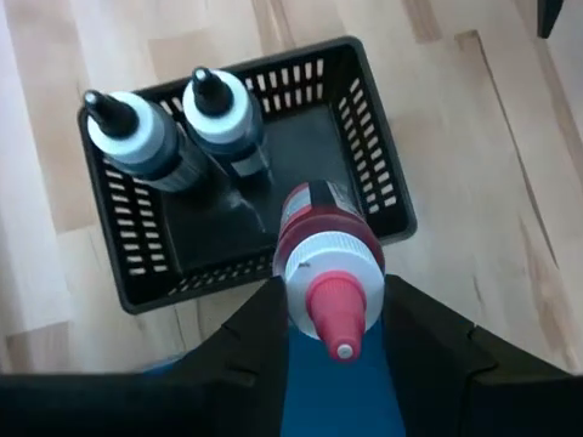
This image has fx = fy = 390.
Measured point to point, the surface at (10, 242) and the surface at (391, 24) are 29.1cm apart.
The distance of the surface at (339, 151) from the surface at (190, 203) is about 10.2cm.
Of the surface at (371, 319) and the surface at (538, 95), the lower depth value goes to the surface at (371, 319).
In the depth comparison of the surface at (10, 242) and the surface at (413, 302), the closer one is the surface at (413, 302).
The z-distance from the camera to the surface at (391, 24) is 26.8cm.
